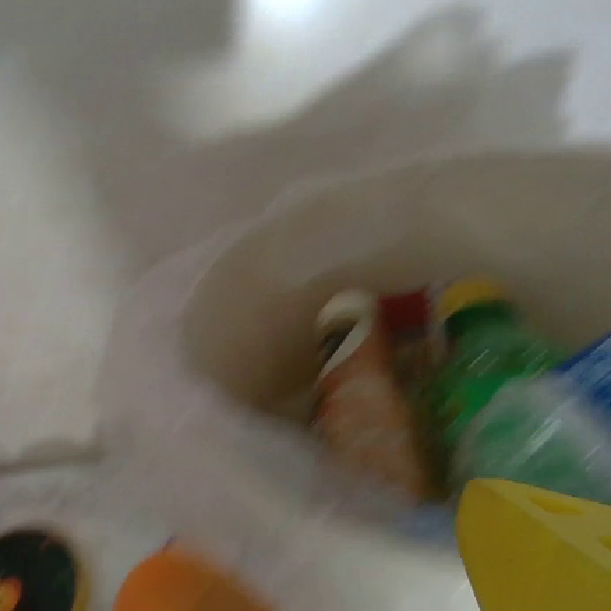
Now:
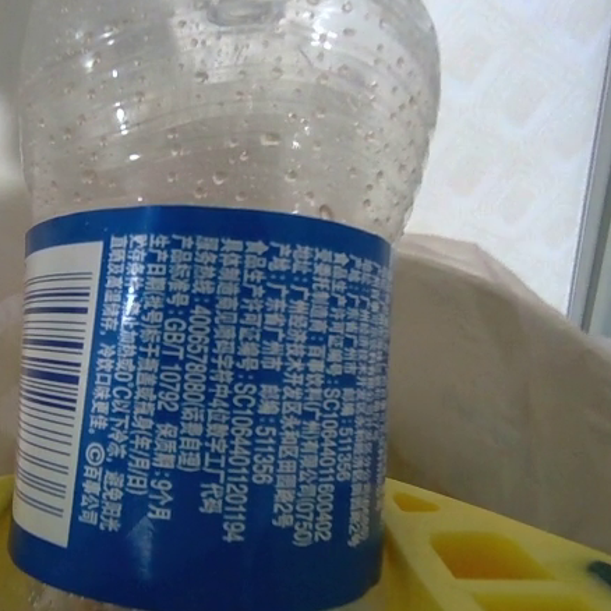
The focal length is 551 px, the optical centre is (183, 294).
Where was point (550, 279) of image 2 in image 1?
out of view
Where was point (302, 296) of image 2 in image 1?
out of view
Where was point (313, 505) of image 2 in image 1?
out of view
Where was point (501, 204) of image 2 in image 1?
out of view
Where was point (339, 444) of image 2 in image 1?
out of view
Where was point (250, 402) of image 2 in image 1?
out of view
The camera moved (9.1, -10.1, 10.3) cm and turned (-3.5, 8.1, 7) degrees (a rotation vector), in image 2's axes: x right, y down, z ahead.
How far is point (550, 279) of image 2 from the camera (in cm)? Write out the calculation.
In image 1: out of view, so can't triangulate
Depth: about 39.1 cm
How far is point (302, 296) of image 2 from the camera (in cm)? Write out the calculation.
In image 1: out of view, so can't triangulate
Depth: about 6.4 cm
